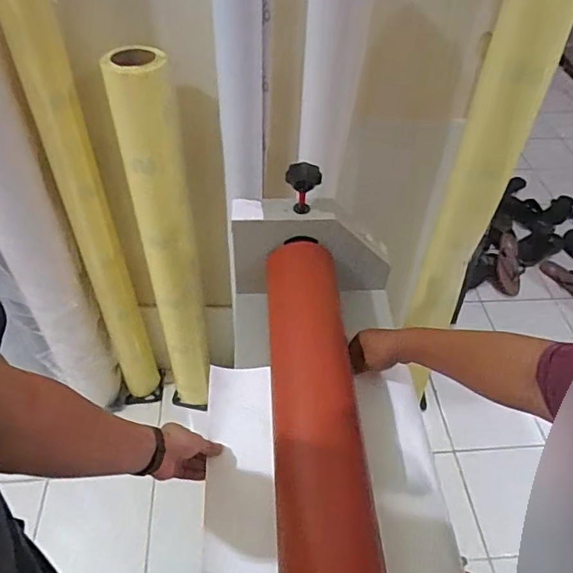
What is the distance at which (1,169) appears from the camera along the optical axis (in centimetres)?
102.1

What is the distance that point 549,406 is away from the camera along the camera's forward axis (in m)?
0.559

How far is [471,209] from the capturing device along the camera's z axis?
48.59 inches

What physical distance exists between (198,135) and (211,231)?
26.5 cm

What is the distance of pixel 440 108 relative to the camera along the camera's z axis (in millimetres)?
1388

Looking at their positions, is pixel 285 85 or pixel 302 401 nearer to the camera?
pixel 302 401

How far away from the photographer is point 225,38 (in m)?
0.946

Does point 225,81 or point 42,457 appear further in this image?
point 225,81

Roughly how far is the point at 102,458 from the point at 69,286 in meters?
0.824

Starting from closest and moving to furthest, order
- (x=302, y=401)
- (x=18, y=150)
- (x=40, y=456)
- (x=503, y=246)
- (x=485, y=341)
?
(x=40, y=456) < (x=485, y=341) < (x=302, y=401) < (x=18, y=150) < (x=503, y=246)

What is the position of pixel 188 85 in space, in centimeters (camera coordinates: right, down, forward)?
(-20.9, -43.0, 107.9)

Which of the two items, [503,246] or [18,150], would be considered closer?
[18,150]

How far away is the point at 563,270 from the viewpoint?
222.9 centimetres

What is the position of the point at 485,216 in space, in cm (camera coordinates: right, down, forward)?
(48.2, -17.1, 122.6)

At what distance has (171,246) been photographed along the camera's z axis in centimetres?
117.9

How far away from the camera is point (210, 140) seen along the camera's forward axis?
115.1cm

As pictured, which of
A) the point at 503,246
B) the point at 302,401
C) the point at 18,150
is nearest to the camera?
the point at 302,401

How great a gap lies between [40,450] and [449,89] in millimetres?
1275

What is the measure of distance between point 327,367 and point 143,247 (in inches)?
23.23

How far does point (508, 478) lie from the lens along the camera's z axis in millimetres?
1552

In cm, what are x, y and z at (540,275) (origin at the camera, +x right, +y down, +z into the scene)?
(108.5, -4.5, 215.7)

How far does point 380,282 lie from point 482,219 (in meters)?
0.419

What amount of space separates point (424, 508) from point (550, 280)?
1.707m
